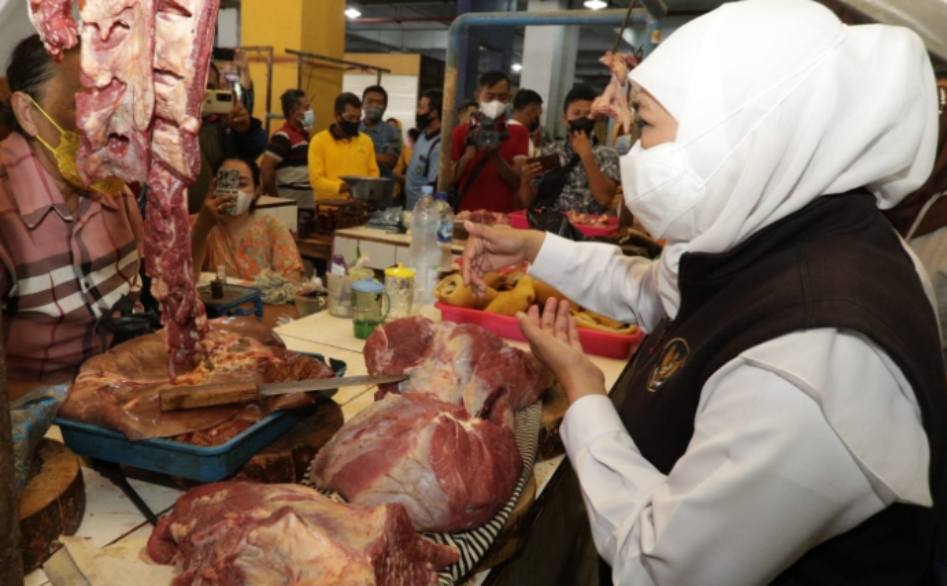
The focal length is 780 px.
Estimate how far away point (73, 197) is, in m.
1.657
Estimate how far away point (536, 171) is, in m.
3.640
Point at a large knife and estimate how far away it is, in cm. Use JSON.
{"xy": [262, 390], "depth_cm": 126.2}
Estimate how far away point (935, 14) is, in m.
1.738
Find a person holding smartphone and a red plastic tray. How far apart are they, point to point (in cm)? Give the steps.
Person holding smartphone: pixel (572, 166), depth: about 364.7 cm
Red plastic tray: pixel (511, 332), depth: about 190.1 cm
Offset in the image plane: about 77.7 cm
Depth offset = 364.7 - 190.1 = 174.6 cm
Straight-line distance = sqrt(offset in the image plane^2 + depth offset^2) = sqrt(77.7^2 + 174.6^2) = 191.1 cm
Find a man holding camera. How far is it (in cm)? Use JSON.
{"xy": [488, 151], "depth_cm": 368.9}
